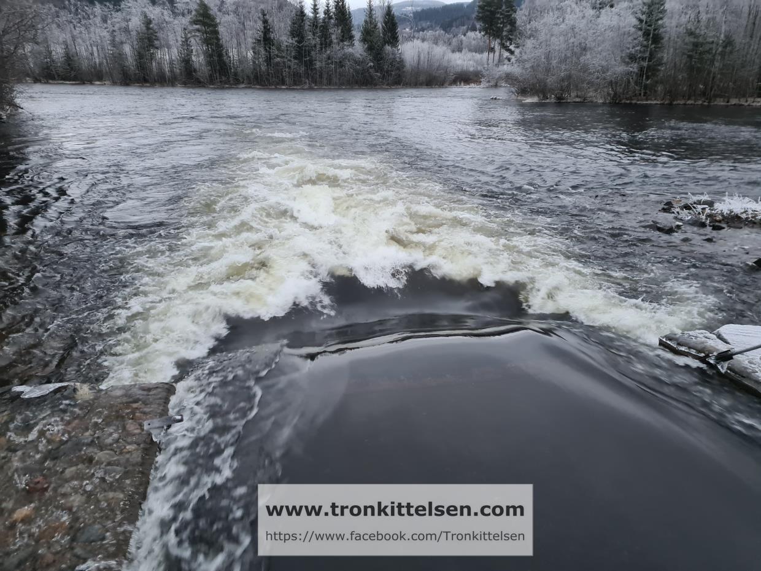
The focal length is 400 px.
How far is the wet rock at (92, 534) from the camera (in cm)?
211.7
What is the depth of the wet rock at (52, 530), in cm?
210.7
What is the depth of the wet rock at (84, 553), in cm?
203.3
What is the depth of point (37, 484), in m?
2.340
